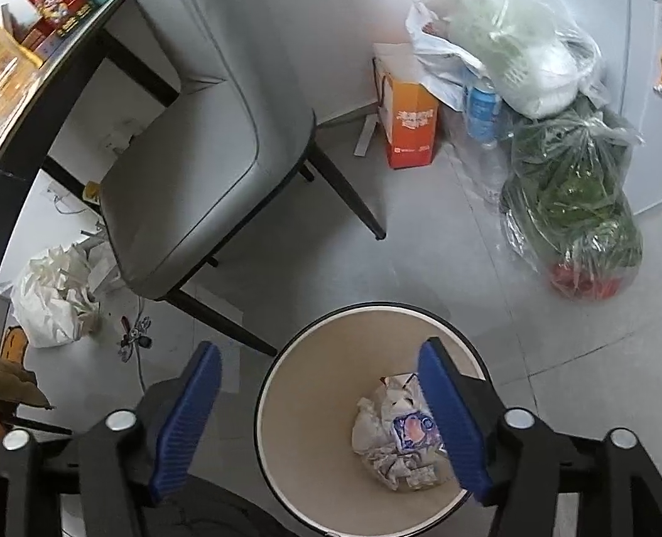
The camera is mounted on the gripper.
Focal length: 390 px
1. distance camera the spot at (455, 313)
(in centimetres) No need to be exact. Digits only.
77
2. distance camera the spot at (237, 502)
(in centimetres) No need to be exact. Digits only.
33
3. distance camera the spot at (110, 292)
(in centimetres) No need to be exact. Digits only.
127
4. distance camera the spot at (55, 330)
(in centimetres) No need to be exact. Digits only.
120
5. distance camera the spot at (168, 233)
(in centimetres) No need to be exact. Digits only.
55
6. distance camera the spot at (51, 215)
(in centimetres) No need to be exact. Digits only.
117
